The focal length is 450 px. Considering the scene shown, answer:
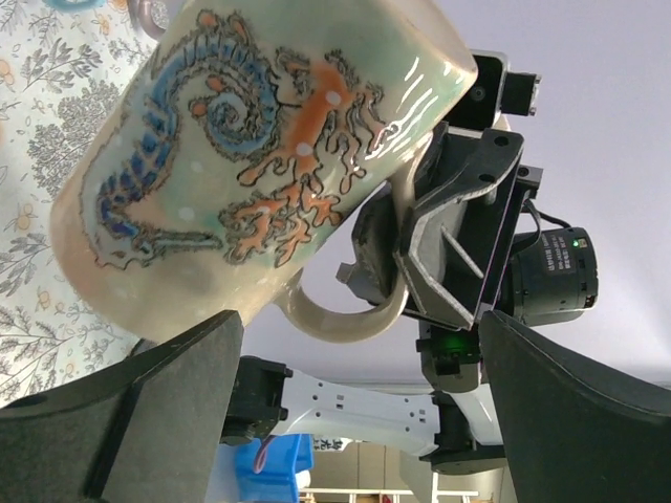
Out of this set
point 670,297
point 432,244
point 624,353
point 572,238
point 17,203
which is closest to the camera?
point 432,244

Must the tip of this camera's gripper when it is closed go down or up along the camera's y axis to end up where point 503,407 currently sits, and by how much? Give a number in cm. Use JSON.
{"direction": "down", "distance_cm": 2.2}

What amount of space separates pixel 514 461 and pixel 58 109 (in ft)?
1.362

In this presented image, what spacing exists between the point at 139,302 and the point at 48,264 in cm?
28.7

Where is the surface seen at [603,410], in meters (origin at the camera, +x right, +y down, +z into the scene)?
(0.042, 0.025, 0.067)

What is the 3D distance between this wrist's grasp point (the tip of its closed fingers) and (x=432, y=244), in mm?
44

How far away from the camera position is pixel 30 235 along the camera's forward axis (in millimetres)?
351

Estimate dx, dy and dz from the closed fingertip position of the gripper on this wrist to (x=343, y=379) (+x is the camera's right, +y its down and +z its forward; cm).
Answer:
(0.8, 23.7, 75.2)

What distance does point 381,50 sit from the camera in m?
0.103

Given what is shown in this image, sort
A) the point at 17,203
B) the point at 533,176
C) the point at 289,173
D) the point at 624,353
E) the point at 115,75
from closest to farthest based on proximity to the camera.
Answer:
the point at 289,173, the point at 533,176, the point at 17,203, the point at 115,75, the point at 624,353

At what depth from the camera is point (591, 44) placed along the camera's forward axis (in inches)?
23.71

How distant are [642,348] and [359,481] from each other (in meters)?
3.773

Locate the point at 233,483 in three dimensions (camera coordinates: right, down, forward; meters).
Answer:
(-0.179, 0.410, 0.803)

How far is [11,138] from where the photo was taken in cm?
33.3

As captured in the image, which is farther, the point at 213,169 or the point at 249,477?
the point at 249,477

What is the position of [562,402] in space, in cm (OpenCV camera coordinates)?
(4.4, 2.9, 8.3)

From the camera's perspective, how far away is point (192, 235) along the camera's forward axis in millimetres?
129

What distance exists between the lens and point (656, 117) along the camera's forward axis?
63.5 centimetres

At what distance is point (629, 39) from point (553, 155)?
18.2 cm

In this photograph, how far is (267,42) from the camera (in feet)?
0.348

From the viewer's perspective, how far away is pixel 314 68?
0.351ft

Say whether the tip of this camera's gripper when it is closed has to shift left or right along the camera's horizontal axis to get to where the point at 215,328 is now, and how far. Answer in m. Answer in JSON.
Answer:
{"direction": "left", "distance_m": 0.042}

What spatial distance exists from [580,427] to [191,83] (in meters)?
0.113

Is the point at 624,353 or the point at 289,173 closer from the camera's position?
the point at 289,173

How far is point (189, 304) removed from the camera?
0.139 meters

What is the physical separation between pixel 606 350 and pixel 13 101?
3.085 ft
